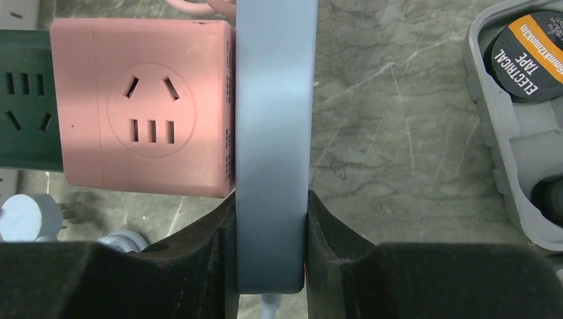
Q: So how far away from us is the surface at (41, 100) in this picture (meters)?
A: Estimated at 0.106 m.
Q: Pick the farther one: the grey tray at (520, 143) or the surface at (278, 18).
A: The grey tray at (520, 143) is farther.
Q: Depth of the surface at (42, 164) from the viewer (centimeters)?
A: Roughly 11.0 cm from the viewpoint.
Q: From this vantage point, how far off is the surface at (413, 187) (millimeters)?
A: Its depth is about 170 mm.
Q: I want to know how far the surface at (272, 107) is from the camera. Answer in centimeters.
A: Maybe 10.1 cm.
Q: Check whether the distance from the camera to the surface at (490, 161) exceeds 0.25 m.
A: No
